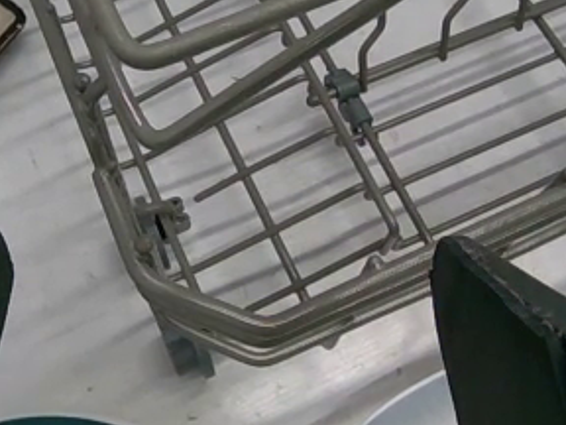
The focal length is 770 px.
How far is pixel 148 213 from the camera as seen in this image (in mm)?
336

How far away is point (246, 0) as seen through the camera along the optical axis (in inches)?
16.10

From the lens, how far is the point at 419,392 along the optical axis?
320mm

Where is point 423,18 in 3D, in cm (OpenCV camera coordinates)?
(7.6, -10.5, 41.6)

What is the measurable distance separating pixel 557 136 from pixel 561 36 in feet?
0.202

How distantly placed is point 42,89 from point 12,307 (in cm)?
11.7

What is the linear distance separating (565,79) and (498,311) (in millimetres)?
332

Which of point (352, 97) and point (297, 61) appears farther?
point (352, 97)

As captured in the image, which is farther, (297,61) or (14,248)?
(14,248)

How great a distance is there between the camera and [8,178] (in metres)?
0.381

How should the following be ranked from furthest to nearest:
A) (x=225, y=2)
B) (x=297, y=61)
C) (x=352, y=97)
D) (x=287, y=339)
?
1. (x=225, y=2)
2. (x=352, y=97)
3. (x=287, y=339)
4. (x=297, y=61)

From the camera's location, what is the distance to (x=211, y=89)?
394 millimetres

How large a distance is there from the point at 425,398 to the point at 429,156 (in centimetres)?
12.6

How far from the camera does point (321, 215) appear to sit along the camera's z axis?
375 mm

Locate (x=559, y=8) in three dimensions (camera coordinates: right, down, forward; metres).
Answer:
(0.149, -0.111, 0.419)

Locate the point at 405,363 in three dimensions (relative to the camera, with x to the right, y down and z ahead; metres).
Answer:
(0.055, 0.067, 0.357)

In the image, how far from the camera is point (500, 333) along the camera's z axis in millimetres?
112

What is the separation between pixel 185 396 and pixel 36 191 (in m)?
0.126

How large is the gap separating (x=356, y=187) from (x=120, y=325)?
125 mm

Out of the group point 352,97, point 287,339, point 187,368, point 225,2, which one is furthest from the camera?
point 225,2

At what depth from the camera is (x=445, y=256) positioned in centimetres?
14.2

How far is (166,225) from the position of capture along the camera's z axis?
34.5 cm

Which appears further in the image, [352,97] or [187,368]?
[352,97]
